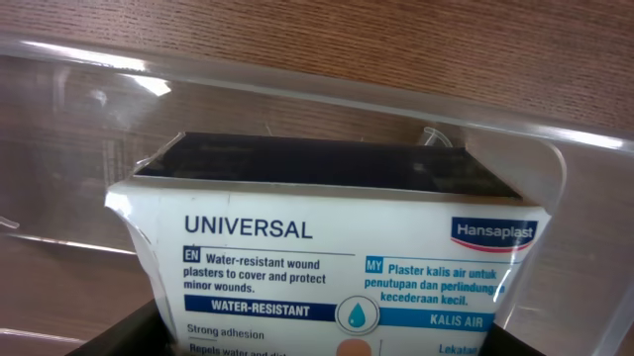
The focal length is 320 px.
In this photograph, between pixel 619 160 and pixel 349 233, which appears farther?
pixel 619 160

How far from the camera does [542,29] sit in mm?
163

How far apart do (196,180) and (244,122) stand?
124 mm

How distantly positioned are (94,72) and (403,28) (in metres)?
0.17

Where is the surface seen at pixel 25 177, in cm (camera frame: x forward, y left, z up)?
(19.2, 17.4, 0.0)

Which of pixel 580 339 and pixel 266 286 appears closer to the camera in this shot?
pixel 266 286

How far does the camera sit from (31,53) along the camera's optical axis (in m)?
0.17

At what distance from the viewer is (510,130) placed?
0.18m

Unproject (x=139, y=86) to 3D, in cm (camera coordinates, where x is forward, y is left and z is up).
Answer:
(17.5, 9.6, 5.0)

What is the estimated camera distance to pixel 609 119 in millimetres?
176

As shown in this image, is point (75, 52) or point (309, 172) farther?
point (75, 52)

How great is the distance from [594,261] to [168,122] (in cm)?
27.5

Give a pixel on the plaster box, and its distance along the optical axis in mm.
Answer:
(337,246), 58 mm

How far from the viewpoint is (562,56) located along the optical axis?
0.17 meters

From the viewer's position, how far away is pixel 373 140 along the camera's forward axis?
0.18m

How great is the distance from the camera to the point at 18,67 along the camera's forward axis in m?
0.17

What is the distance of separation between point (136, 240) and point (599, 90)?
8.90 inches

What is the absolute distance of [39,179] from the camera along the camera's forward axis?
0.631 ft
